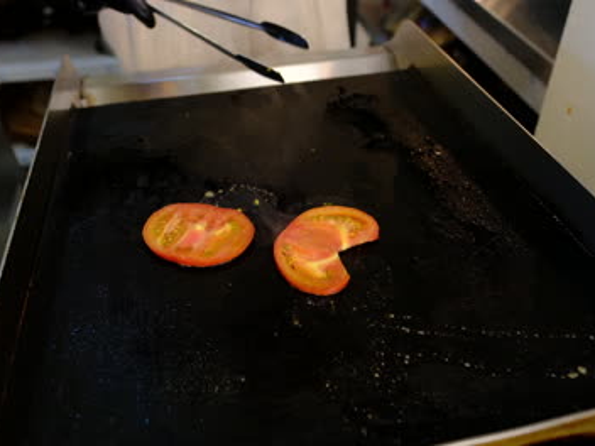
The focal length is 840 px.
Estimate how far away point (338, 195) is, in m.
0.635
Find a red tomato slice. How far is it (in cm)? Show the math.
Location: (198, 233)
Opposite edges: (144, 232), (252, 235)
Size in the image = √((252 − 144)² + (235 − 232)²) = 108 px
Actual size ≈ 7.6 cm
Depth = focal length × actual size ÷ size in the image = 840 × 7.6 ÷ 108 = 59.1 cm
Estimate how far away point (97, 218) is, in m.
0.612
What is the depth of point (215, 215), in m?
0.608
